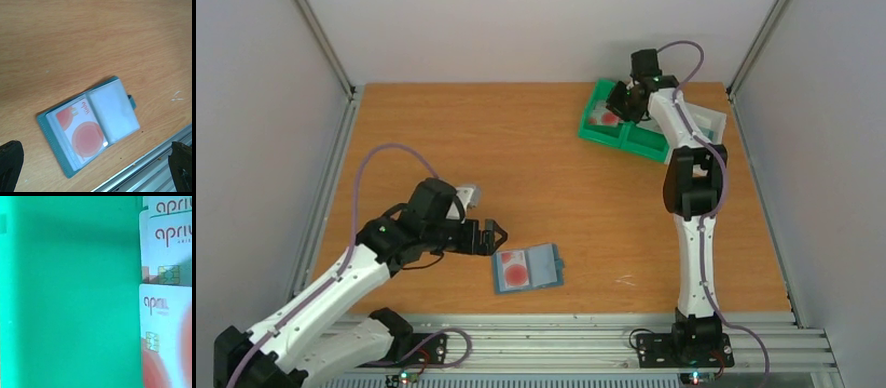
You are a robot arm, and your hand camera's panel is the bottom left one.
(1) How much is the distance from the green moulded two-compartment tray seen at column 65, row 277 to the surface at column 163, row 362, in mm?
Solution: 62 mm
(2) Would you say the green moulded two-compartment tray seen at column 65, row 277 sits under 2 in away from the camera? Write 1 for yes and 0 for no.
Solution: 0
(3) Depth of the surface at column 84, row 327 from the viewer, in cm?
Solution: 14.9 cm
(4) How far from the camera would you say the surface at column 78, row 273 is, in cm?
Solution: 14.6 cm
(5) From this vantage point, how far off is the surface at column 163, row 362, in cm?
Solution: 16.4 cm
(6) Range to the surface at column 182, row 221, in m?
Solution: 0.157 m
